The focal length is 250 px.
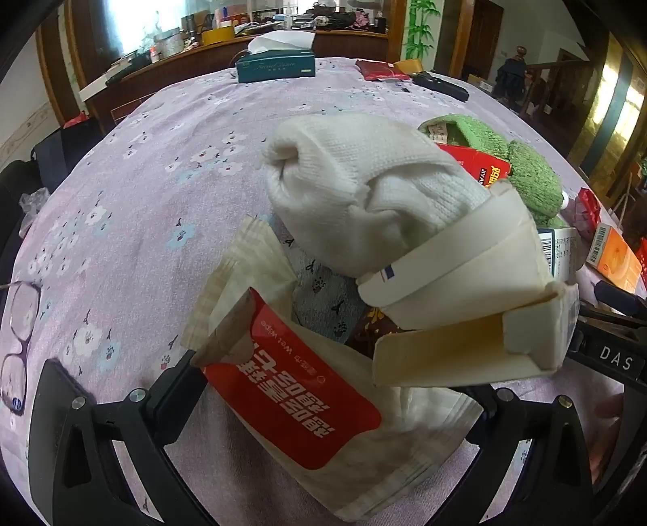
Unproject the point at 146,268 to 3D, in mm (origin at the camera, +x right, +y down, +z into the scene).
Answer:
(-117, 0, 136)

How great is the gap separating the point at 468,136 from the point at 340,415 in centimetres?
18.5

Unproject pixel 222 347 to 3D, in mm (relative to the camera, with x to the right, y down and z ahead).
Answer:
(-34, 27, 77)

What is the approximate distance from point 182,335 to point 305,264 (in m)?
0.076

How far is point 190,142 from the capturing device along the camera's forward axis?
224mm

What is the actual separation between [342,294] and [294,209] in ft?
0.240

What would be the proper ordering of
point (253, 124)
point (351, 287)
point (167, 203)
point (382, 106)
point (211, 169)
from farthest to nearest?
1. point (382, 106)
2. point (253, 124)
3. point (211, 169)
4. point (167, 203)
5. point (351, 287)

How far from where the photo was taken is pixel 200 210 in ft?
0.535

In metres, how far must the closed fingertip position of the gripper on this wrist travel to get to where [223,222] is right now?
0.097

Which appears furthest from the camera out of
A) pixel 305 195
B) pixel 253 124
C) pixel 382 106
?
pixel 382 106

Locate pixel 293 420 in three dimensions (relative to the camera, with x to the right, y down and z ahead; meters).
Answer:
(-0.010, 0.051, 0.073)

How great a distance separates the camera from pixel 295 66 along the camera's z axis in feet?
1.108

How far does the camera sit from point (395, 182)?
58 mm

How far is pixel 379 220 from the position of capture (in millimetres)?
61

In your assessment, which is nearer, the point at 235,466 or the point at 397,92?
the point at 235,466

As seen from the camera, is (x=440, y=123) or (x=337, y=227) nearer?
(x=337, y=227)

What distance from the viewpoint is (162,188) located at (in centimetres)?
18.1

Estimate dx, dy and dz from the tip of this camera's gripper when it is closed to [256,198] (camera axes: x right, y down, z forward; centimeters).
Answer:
(-4.7, -8.5, 3.8)

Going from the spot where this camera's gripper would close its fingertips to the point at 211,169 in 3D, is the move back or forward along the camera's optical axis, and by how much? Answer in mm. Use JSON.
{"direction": "forward", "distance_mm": 61}

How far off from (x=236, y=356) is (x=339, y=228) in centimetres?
5.3

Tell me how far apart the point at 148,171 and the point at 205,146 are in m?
0.068

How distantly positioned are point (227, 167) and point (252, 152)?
0.028 meters

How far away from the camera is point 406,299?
0.192 feet

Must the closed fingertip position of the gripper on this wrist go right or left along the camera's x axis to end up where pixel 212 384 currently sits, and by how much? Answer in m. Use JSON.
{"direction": "left", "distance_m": 0.040}

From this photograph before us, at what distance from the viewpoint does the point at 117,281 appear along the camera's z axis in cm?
13.0

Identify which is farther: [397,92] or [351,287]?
[397,92]

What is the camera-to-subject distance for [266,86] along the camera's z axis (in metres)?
0.329
